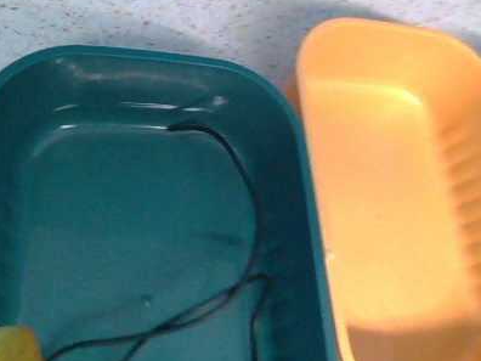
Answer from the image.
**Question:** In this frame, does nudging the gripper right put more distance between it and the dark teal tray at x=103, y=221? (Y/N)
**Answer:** Y

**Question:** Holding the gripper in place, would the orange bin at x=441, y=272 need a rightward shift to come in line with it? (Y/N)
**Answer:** N

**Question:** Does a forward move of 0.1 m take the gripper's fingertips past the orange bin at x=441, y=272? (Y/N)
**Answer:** N

